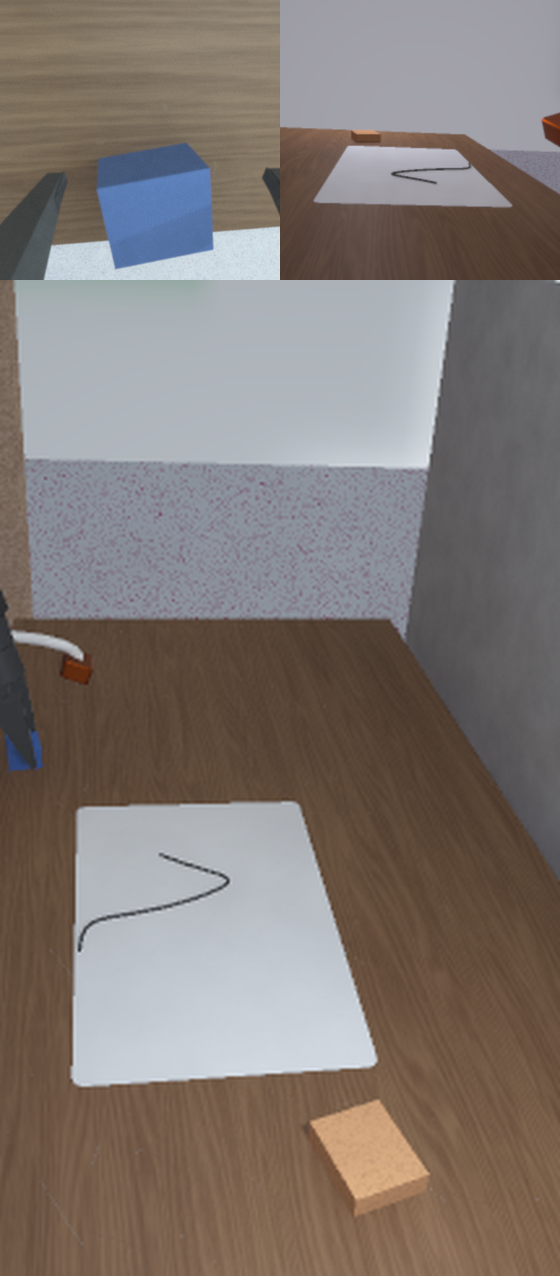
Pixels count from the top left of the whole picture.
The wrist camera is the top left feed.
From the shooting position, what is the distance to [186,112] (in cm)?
11.9

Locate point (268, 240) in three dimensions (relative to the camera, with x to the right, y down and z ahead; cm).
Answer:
(58.6, 45.9, 113.7)

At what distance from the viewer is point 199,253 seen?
1110 mm

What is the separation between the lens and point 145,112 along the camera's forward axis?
0.116m

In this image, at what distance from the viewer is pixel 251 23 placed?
109 mm

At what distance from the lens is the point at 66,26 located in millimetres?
100

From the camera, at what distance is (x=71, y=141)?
4.57 inches

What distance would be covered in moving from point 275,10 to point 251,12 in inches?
0.43

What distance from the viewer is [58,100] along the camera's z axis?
0.109 metres

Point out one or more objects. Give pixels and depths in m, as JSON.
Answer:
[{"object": "block", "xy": [155, 204], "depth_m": 0.099}]

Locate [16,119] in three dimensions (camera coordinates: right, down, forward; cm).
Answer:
(-5.6, -0.9, 10.9)

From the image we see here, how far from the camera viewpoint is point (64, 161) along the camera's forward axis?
0.119m

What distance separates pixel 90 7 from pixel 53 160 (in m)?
0.070

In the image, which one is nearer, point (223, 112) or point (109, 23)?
point (109, 23)

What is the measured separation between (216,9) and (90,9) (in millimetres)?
53

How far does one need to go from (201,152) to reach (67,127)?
2.68 inches
